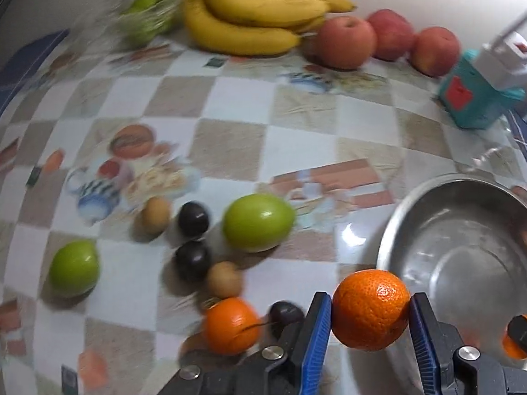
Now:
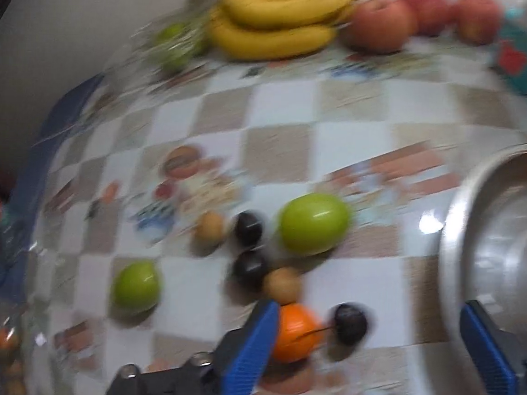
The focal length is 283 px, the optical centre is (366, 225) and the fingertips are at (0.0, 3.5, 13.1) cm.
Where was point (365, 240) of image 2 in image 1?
[303, 244]
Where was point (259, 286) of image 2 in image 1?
[202, 278]
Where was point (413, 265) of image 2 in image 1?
[344, 272]
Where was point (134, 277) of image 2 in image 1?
[74, 255]
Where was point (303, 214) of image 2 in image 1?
[252, 212]
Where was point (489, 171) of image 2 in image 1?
[423, 193]
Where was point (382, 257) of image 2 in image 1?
[318, 261]
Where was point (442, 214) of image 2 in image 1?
[375, 227]
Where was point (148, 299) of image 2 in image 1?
[86, 281]
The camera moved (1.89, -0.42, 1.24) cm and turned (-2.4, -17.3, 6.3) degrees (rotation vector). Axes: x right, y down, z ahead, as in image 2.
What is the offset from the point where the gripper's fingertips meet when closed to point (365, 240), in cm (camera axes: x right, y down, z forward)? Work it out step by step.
Match in image 1: (303, 244)
Lens distortion: small
Without the rotation = (303, 244) rotated by (2.4, 17.3, -6.3) degrees = (391, 234)
Disparity in x = 391 - 365 = 26 px
Pixels from centre = 391 - 366 = 25 px
Depth = (focal length · move right - pixels from centre · move ahead) / disparity = (283 · 1.89 - 25 · 1.24) / 26 = (534.87 - 31) / 26 = 503.87 / 26 = 19.4 cm
Right of the camera = (x - centre x) · depth / focal length = (365 - 366) · 19.4 / 283 = -0.1 cm
Down from the camera = (y - centre y) · depth / focal length = (240 - 225) · 19.4 / 283 = 1.0 cm
Offset = (right, down, depth) - fingertips = (-0.1, 1.0, 19.4) - (0.0, 3.5, 13.1) = (-0.1, -2.5, 6.3) cm
Is that point where the fingertips would close? no
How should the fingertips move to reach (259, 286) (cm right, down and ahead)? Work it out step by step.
Match in image 1: (202, 278)
Lens distortion: too large to triangulate
Depth ≈ 17.1 cm
Right of the camera ≈ -7.0 cm
Down from the camera ≈ 4.0 cm
Offset = (right, down, depth) - fingertips = (-7.0, 4.0, 17.1) - (0.0, 3.5, 13.1) = (-7.0, 0.5, 4.0) cm
Is that point where the fingertips would close? no
